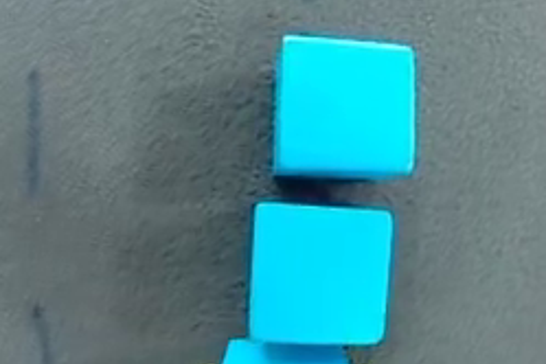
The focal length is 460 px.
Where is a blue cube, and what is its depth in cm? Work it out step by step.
Position in the image: (347, 101)
Edges: (278, 105), (416, 111)
Size in the image = √((416 - 278)² + (111 - 105)²) = 138 px
Physical size ≈ 3.1 cm
Depth = focal length × physical size / size in the image = 460 × 3.1 / 138 = 10.3 cm
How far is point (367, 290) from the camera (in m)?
0.099
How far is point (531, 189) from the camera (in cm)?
13.3
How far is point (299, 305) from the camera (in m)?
0.097
